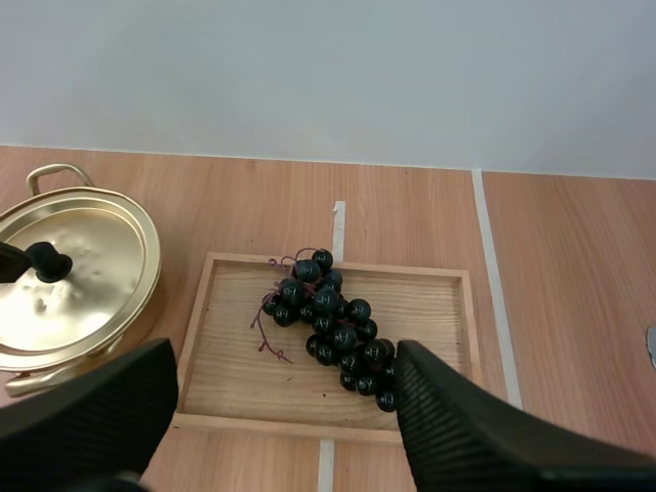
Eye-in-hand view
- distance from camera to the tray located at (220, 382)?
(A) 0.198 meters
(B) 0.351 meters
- (B) 0.351 meters
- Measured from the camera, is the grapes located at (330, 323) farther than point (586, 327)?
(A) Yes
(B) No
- (B) No
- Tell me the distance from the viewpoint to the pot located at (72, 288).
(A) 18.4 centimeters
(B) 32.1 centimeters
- (B) 32.1 centimeters
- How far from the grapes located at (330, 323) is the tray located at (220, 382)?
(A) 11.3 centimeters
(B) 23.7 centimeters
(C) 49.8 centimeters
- (A) 11.3 centimeters
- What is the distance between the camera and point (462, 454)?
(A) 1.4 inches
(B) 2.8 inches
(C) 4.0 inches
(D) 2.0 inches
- (B) 2.8 inches
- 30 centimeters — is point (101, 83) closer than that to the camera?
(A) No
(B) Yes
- (A) No
